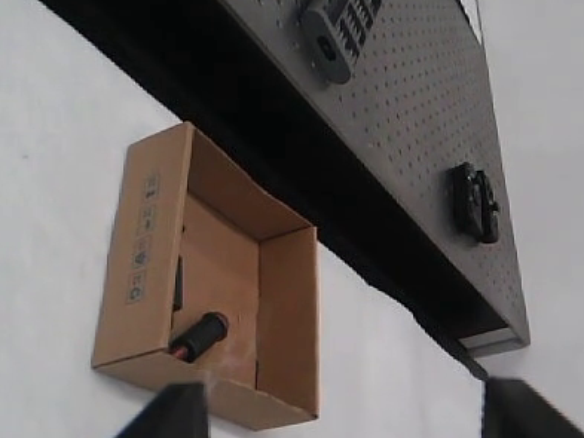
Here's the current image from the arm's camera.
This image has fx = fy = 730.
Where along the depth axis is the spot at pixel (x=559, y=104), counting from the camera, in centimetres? 114.7 centimetres, roughly.
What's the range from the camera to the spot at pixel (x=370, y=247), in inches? I'd say 30.3 inches.
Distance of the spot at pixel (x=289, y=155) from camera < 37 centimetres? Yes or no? No.
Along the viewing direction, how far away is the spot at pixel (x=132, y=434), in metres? The camera is 0.097 metres from the spot at pixel (x=132, y=434).
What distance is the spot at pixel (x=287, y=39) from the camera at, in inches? I'd say 23.0 inches.
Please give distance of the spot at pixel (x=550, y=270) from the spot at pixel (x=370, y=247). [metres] 0.379 metres
